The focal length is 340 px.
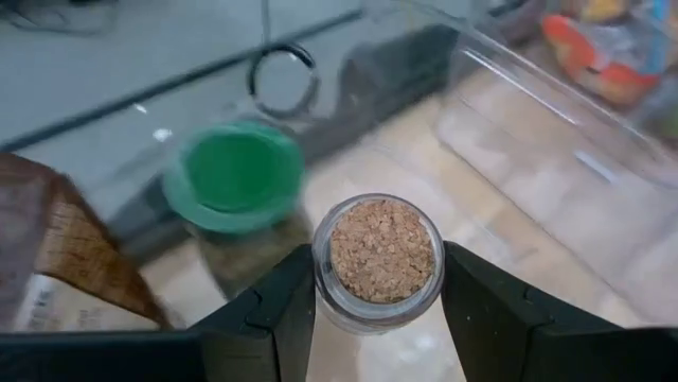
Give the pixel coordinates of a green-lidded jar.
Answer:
[235,174]

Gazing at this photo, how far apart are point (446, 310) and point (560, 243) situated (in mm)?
176

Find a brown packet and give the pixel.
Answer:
[53,255]

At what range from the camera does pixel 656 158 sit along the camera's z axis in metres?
0.278

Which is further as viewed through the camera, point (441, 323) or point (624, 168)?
point (624, 168)

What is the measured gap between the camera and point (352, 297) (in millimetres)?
86

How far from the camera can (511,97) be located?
0.953 ft

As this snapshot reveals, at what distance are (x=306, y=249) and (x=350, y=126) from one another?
16.5 centimetres

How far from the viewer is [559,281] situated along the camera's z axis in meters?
0.213

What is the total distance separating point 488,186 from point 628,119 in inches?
6.62

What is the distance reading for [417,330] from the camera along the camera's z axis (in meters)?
0.186

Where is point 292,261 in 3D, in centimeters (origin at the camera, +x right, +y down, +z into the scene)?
(-1.3, 1.8, 9.1)

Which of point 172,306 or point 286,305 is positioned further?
point 172,306

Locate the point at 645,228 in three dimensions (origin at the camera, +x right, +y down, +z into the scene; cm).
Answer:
(21.7, 2.5, 24.2)

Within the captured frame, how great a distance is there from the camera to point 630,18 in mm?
286

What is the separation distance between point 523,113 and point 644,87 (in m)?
0.122

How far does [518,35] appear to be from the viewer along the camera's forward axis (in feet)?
1.086

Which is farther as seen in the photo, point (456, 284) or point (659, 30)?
point (659, 30)

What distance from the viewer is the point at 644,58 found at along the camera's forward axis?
0.292 m
